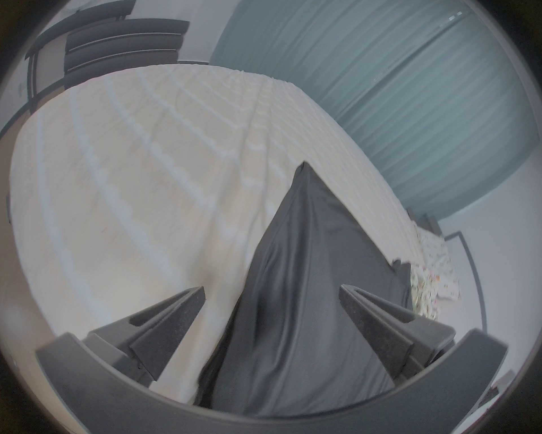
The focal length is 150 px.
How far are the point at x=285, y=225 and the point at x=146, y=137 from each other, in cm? 22.8 cm
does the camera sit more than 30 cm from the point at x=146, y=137 no
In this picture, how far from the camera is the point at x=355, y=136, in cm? 116.9 cm
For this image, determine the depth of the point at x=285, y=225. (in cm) 20.0 cm
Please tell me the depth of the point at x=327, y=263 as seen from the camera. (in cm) 21.1 cm
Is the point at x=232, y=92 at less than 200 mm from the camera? no
